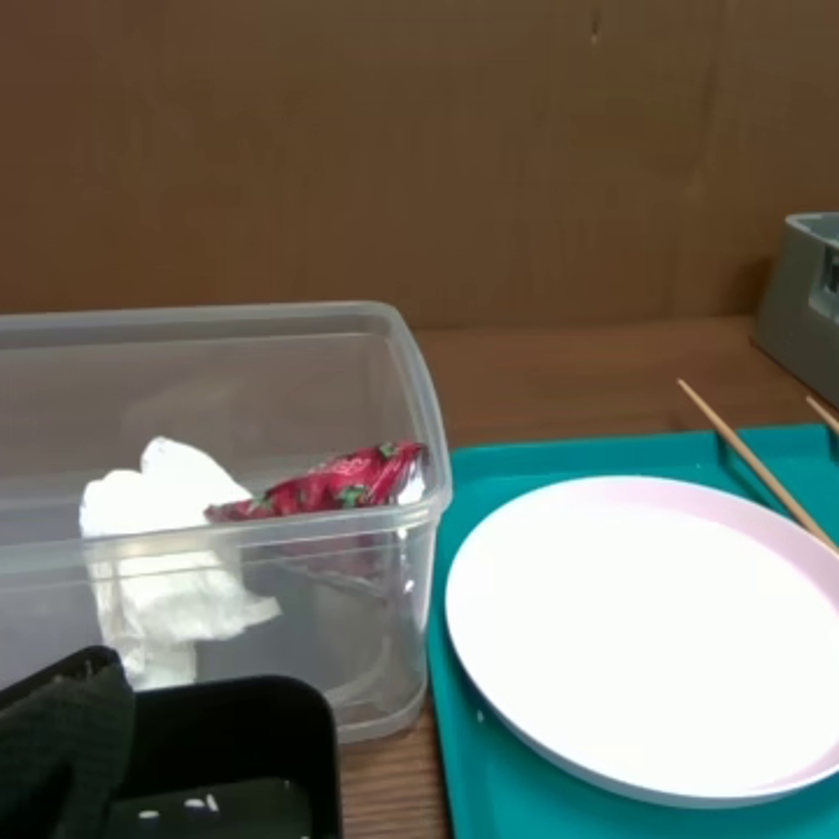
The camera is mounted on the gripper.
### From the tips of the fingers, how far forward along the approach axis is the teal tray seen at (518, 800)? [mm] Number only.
108

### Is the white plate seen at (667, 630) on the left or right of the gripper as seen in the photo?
right

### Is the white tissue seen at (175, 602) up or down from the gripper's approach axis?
down

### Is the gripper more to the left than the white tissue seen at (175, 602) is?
no

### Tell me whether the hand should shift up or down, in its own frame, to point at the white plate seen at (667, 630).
down

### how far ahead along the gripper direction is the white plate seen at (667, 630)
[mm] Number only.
187

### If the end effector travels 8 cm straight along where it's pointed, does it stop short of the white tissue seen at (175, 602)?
yes

